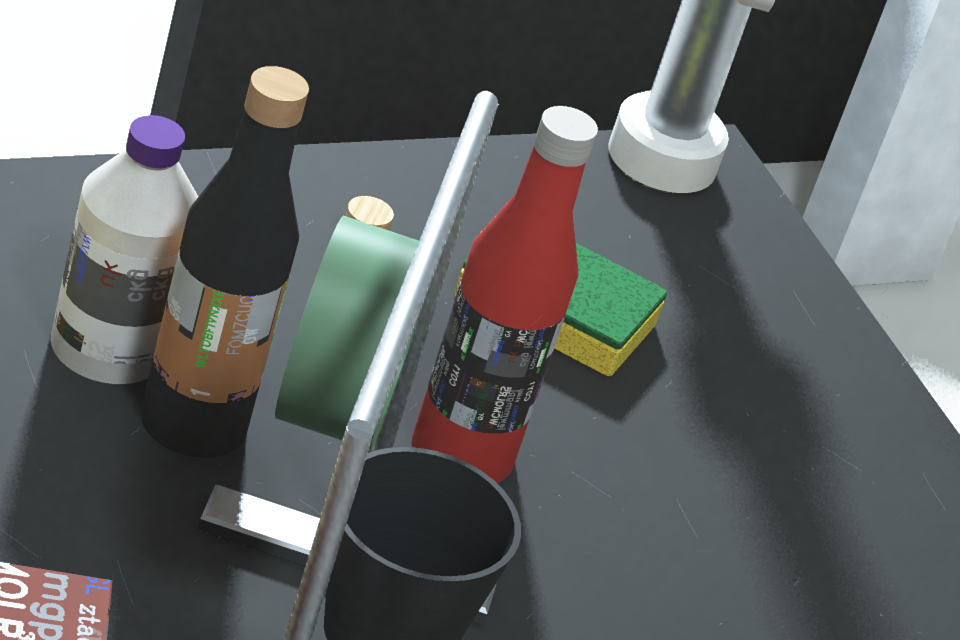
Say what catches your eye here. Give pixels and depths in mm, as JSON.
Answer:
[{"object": "bottle", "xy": [509, 307], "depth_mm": 1675}]

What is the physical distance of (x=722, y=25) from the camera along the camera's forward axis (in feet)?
6.44

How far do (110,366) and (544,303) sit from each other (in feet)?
0.82

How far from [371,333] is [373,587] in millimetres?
140

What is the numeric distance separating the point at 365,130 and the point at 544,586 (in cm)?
132.9

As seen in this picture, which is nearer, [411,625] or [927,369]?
[411,625]

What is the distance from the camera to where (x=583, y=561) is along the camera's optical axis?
172.7cm

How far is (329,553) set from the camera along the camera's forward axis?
1.32m

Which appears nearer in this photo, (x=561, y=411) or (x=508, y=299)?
(x=508, y=299)

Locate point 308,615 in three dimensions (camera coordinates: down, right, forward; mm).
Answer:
(126, -73, 1341)

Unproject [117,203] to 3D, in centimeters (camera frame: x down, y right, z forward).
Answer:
(-6.2, -19.4, 168.1)

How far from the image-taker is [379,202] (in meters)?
1.90

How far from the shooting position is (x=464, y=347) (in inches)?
67.02

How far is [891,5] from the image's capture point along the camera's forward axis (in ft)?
9.68

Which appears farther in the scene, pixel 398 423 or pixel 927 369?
pixel 927 369

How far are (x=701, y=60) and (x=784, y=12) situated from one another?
3.754 ft

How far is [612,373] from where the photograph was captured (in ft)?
6.10

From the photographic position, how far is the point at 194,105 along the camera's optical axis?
9.446 ft
